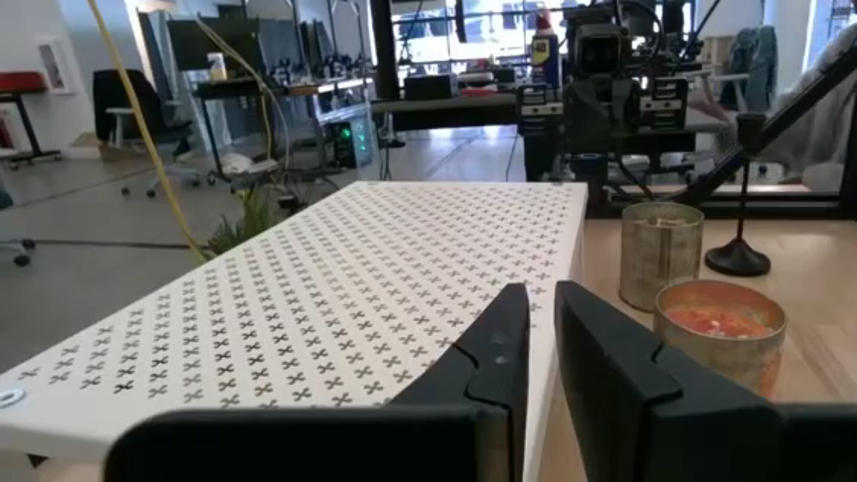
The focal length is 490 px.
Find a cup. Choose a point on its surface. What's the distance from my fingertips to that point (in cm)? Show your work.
Where the fingertips would meet: pixel (535, 298), depth ~ 11.0 cm
Cup: pixel (649, 244), depth ~ 44.8 cm
Forward = object depth - fingertip depth = 44.8 - 11.0 = 33.8 cm
Right of the fingertips ~ 13.5 cm
Down from the fingertips ~ 1.0 cm
Straight-line distance = sqrt(forward**2 + right**2 + down**2) = sqrt(33.8**2 + 13.5**2 + 1.0**2) = 36.4 cm
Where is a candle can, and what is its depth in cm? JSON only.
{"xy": [721, 321], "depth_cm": 31.9}
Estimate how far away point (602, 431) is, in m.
0.075
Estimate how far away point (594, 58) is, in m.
0.528
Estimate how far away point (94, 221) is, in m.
3.432
